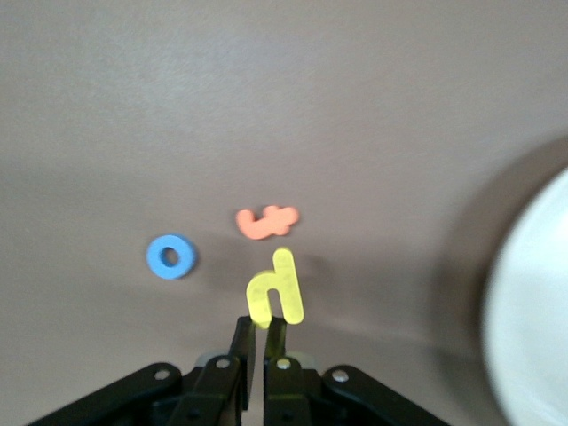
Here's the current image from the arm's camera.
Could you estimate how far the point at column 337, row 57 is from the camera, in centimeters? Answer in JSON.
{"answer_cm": 18.4}
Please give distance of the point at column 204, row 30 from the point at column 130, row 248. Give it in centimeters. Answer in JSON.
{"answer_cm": 12.8}
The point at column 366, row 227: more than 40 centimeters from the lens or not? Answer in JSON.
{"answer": false}
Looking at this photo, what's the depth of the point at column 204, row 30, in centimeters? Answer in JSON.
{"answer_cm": 18.5}
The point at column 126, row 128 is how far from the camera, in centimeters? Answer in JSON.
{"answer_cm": 19.0}
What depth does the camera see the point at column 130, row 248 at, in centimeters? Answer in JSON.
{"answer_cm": 19.6}
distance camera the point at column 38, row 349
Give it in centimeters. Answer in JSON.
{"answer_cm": 20.3}
